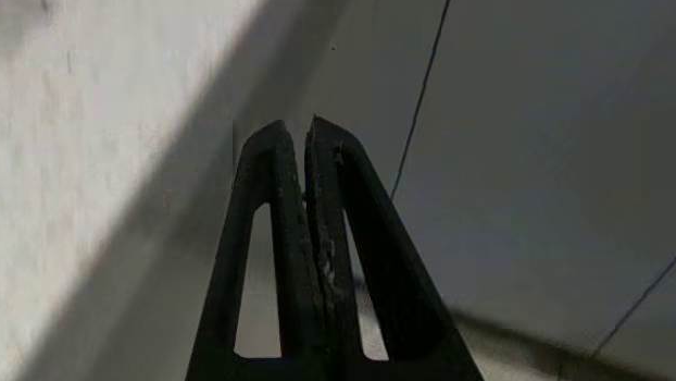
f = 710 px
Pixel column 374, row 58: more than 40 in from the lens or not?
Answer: No
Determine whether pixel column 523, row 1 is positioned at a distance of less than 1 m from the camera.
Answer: Yes
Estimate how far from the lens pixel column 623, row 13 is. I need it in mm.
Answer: 645 mm
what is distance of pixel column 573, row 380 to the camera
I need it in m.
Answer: 1.119 m
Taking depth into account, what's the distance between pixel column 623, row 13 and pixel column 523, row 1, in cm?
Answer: 8.2 cm
